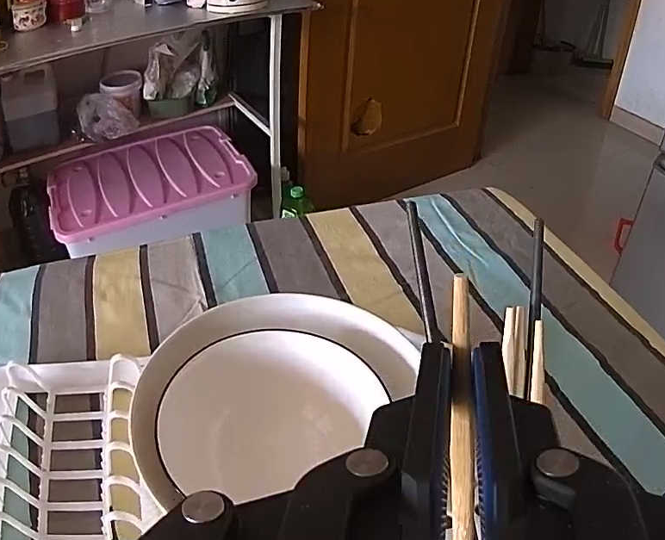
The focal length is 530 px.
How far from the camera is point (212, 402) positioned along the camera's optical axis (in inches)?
10.55

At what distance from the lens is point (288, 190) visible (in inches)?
58.16

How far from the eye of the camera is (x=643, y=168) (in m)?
2.145

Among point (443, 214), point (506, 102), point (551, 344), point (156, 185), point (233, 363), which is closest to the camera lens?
point (233, 363)

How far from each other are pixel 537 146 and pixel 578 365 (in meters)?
2.118

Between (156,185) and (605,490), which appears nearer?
(605,490)

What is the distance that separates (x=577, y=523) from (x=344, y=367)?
21.6cm

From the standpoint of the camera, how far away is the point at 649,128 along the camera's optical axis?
2375mm

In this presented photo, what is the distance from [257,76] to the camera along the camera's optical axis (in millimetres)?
1388

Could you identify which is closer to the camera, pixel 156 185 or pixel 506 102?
pixel 156 185

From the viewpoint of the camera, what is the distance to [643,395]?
33.5 cm

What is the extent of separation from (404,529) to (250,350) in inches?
8.58

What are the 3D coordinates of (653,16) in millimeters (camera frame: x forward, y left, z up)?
(2107, -1581, 1299)

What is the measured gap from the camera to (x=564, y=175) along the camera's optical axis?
6.699ft

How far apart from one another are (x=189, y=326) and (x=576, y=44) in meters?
3.772

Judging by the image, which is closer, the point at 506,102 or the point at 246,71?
the point at 246,71

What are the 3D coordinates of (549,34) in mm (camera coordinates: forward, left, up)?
(3071, -1394, 1578)

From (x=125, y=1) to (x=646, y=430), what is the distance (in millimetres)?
1489

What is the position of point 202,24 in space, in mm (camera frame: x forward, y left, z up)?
(1030, 302, 507)

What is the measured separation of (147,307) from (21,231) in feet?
4.107

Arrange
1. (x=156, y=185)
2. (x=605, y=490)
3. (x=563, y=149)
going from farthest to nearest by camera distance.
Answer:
(x=563, y=149) > (x=156, y=185) > (x=605, y=490)

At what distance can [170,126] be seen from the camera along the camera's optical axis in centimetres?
146.3

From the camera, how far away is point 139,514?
26.0 centimetres
